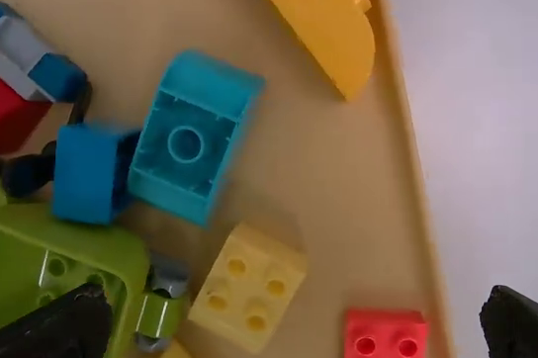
pale block pixel: (248, 289)
the teal block maximum length: 5.9cm
blue block pixel: (90, 172)
